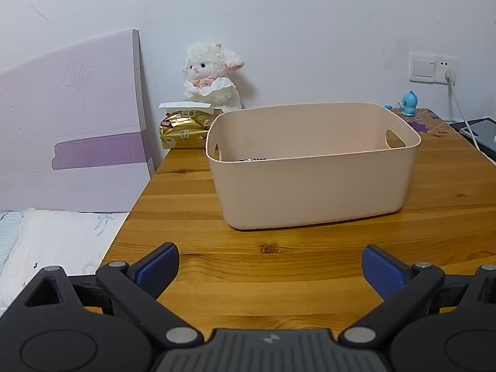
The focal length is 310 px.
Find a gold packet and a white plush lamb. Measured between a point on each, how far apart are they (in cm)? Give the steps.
Gold packet: pixel (186, 124), depth ≈ 67.5 cm
White plush lamb: pixel (209, 62), depth ≈ 70.8 cm
Difference across the image ≈ 16.9 cm
Depth difference = 70.8 - 67.5 = 3.3 cm
Distance = sqrt(difference across the image^2 + depth difference^2) = sqrt(16.9^2 + 3.3^2) = 17.2 cm
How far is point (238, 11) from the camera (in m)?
0.738
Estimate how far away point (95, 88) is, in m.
0.756
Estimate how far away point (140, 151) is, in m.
0.818
